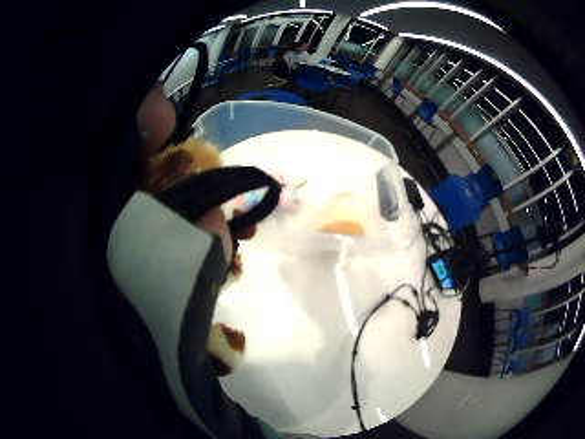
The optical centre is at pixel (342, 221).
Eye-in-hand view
> Answer this for the image: point (245,297) closer to the camera than point (320,171)?
Yep
> I need the actual distance from point (320,297) to point (441,256), not the on-screen one. Use cm. Tell me briefly.
Approximately 38.0 cm.
> Determine whether point (320,297) is located at a distance greater than 60 cm from the camera.
Nope
> Give me the depth of point (441,256). Use cm. Tell me briefly.
Point (441,256) sits about 40.1 cm away.
> How much distance separates the camera from point (298,324), in cm? Tell me briefly.
It's roughly 24.3 cm from the lens.
> What's the z-distance of point (361,300) from the camera, in cm? Tell me briefly.
It's roughly 31.1 cm from the lens.
> Distance of point (348,267) from the lens, in cm? Tell me briefly.
Approximately 33.5 cm.
> Could you tell me how far apart point (361,300) and point (298,324) really are, in cm? Tell me briefly.
It's about 14.8 cm.
